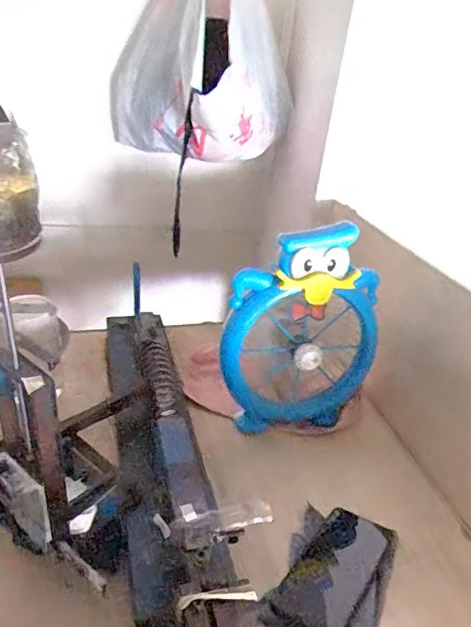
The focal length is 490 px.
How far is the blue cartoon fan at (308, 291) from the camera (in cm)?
68.8
